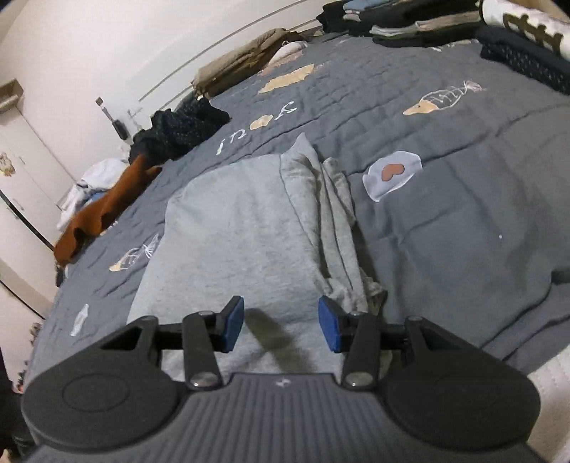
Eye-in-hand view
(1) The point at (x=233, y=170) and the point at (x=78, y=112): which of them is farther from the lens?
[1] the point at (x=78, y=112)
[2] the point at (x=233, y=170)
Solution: [1]
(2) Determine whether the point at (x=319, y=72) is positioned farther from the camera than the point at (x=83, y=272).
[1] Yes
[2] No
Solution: [1]
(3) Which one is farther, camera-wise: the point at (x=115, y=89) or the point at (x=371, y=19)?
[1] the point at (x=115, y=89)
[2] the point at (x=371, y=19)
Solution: [1]
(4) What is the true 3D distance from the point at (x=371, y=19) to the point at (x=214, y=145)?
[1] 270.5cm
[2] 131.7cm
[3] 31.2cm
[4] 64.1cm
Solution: [4]
